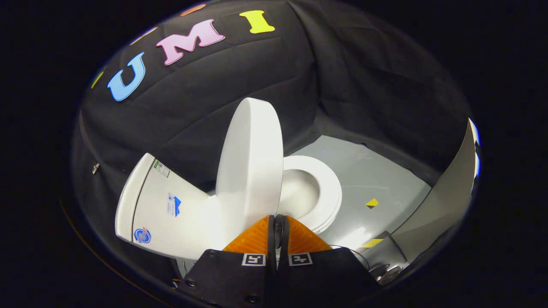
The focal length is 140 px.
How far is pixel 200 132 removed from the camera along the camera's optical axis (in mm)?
693

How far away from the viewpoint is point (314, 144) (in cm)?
97.6

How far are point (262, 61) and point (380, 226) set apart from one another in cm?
113.0

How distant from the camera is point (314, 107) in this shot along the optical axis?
966mm

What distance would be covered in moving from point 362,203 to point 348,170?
0.241 m

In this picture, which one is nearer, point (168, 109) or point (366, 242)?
point (366, 242)

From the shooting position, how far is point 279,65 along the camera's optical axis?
0.647 meters

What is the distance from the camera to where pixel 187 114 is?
59.2 cm

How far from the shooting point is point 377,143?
80.4cm

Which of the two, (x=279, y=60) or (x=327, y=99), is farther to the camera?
(x=327, y=99)

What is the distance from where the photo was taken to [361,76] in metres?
0.575

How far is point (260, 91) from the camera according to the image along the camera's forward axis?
712 mm

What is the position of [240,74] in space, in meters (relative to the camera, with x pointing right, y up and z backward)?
(-0.194, 0.520, -0.592)

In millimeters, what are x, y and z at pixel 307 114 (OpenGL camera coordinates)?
(225, 391, -977)

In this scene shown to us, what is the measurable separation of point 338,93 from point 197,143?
0.981 m

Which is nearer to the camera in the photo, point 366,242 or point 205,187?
point 366,242

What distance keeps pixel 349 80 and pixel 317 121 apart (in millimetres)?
479
